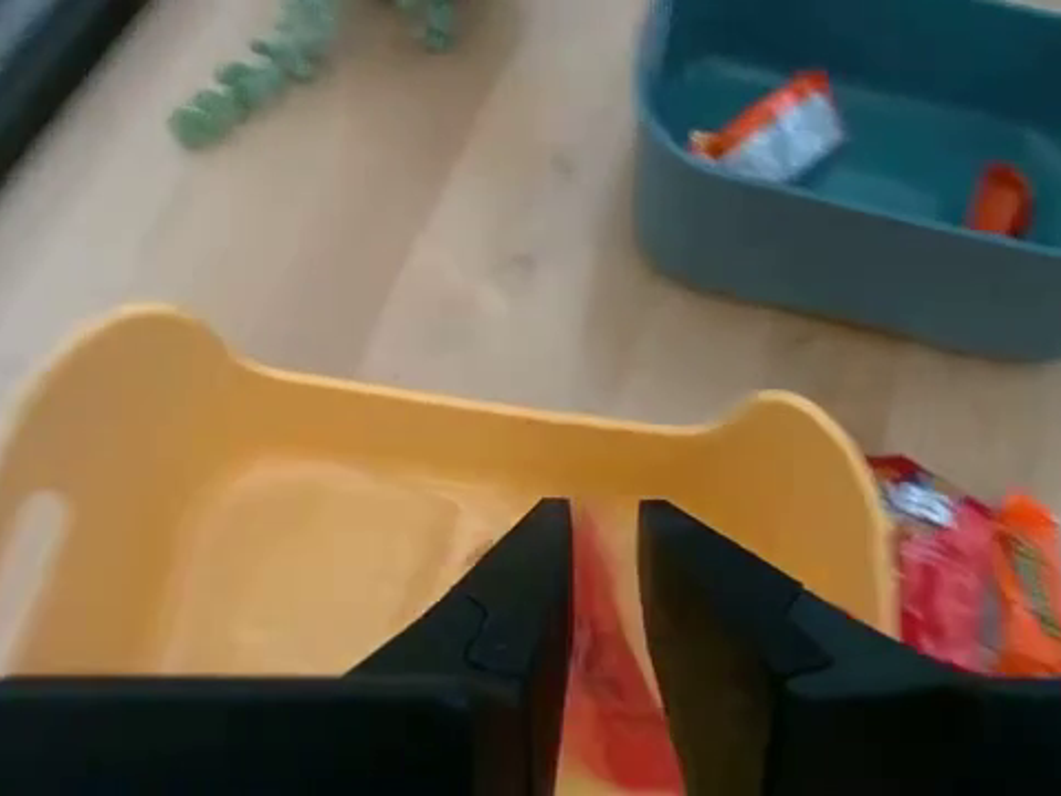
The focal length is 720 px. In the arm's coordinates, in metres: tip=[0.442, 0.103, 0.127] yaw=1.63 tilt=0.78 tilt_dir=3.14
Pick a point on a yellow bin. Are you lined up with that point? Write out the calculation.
Yellow bin: pixel (237, 443)
Where the gripper would land, going straight down: (562, 635)
Error right in the image ≈ -0.104 m
Error up in the image ≈ 0.056 m
Image right, in the arm's axes = (cos(yaw), sin(yaw)) = (cos(1.63), sin(1.63)) = (-0.059, 0.998)
Image up, in the arm's axes = (-sin(yaw), cos(yaw)) = (-0.998, -0.059)
Move = error right × image right + error up × image up = -0.104 × (-0.059, 0.998) + 0.056 × (-0.998, -0.059) = (-0.050, -0.107) m
New position = tip + move = (0.442, 0.103) + (-0.050, -0.107) = (0.392, -0.004) m
Length of the move = √((-0.050)² + (-0.107)²) = 0.118 m
Lined up (within 0.02 m)? 0.118 ≥ 0.02, so no
